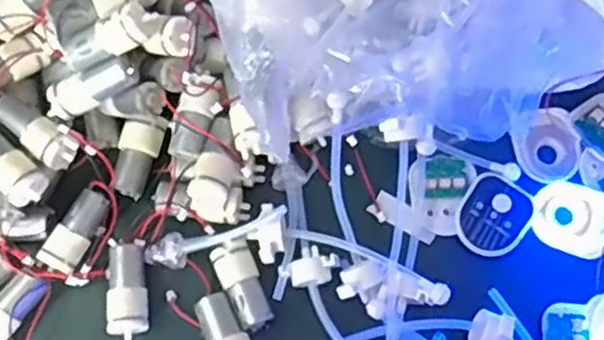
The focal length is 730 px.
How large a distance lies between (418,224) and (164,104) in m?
0.199

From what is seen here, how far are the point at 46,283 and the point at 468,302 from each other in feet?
0.972

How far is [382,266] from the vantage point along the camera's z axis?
1.641 feet

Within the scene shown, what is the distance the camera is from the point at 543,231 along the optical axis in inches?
20.48

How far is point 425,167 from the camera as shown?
1.748 ft

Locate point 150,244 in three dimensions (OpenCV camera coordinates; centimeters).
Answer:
(-10.7, 5.2, 52.5)

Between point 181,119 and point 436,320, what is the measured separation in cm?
22.5

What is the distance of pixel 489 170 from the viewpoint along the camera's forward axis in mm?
538

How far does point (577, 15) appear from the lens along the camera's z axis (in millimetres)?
505

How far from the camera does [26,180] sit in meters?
0.488

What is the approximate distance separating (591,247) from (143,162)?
1.077ft

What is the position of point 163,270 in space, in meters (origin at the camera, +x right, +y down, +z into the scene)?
(-0.098, 0.072, 0.529)

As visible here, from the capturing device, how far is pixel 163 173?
54.0cm

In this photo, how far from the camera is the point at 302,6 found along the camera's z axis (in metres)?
0.512

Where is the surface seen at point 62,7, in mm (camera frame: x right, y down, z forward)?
(-157, -107, 485)

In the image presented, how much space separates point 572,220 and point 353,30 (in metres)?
0.209

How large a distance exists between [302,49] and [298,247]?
0.457 feet

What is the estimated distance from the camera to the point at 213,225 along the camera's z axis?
52.8cm
